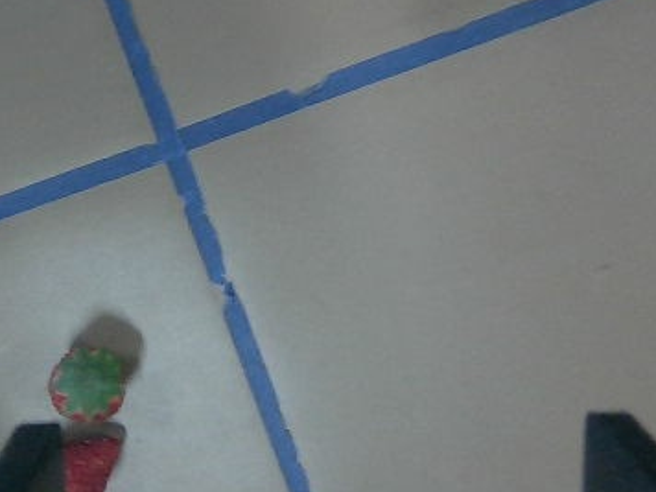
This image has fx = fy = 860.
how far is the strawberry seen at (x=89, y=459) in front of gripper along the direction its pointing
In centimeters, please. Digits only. 18.9
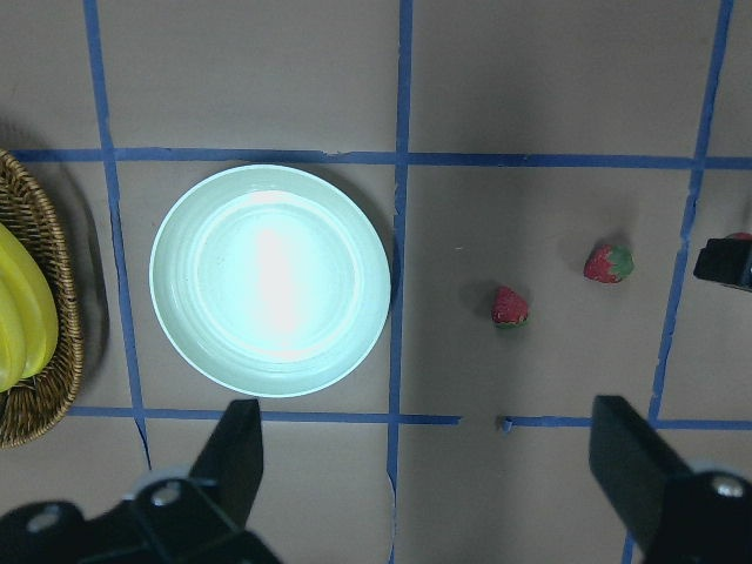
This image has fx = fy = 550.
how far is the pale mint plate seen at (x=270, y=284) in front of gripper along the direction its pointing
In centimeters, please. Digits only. 30.6
